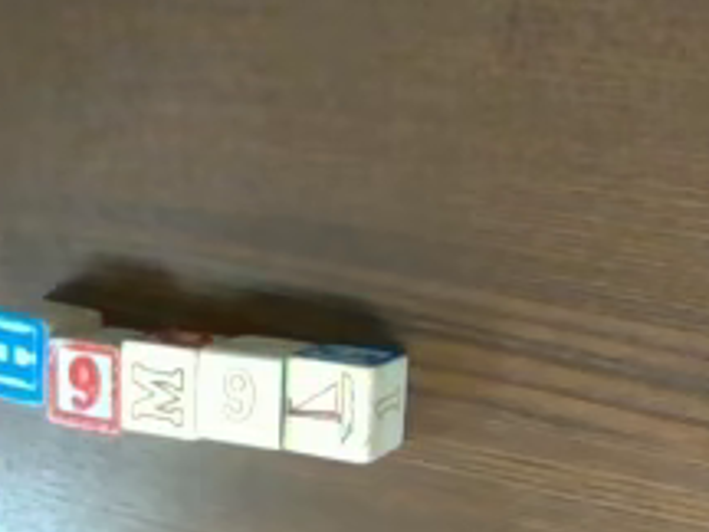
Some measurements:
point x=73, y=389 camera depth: 36.8 cm
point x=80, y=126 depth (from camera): 39.8 cm
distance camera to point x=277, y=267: 36.8 cm
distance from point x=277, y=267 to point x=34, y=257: 10.2 cm
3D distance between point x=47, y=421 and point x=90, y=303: 5.1 cm
